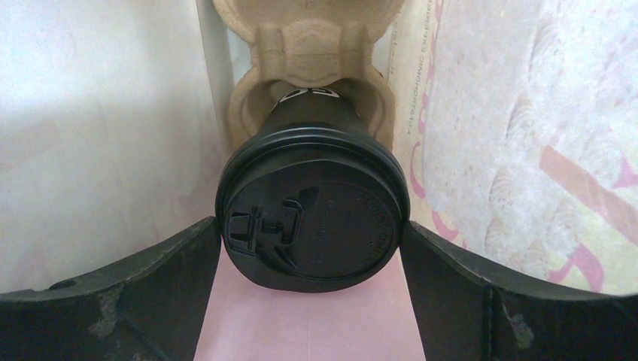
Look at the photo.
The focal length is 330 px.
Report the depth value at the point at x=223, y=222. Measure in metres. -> ~0.137 metres
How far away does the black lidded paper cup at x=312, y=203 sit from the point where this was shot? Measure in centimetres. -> ~13.2 centimetres
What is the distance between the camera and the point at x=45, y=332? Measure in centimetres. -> ~5.4 centimetres
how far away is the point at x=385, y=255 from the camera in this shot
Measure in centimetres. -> ~14.4 centimetres
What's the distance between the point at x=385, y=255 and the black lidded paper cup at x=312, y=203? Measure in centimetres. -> ~4.2 centimetres
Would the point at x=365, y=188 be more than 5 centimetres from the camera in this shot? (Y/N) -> Y
